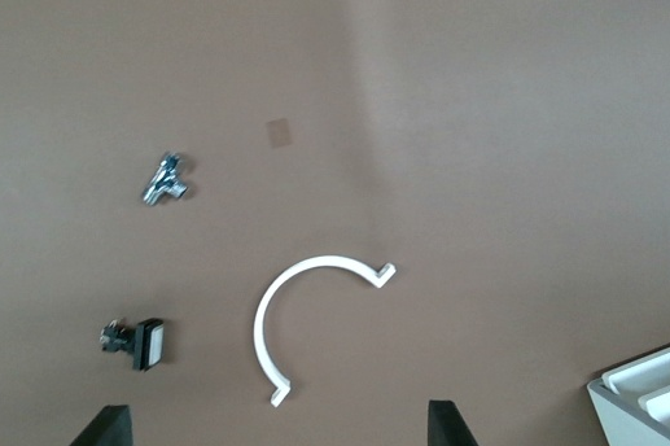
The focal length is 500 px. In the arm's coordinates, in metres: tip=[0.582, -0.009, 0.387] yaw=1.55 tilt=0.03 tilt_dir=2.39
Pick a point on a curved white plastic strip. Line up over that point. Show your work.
Curved white plastic strip: at (377, 279)
Spot straight below the gripper: (297, 256)
Error right in the image: about 0.088 m
Error up in the image: about -0.025 m
Image right, in the arm's axes = (cos(yaw), sin(yaw)) = (cos(1.55), sin(1.55)) = (0.021, 1.000)
Image up, in the arm's axes = (-sin(yaw), cos(yaw)) = (-1.000, 0.021)
Move = error right * image right + error up * image up = 0.088 * (0.021, 1.000) + (-0.025) * (-1.000, 0.021) = (0.027, 0.087) m
Target = tip + move = (0.582, -0.009) + (0.027, 0.087) = (0.609, 0.078) m
Distance to move = sqrt(0.027^2 + 0.087^2) = 0.091 m
Already lined up (within 0.02 m)? 0.091 >= 0.02, so no
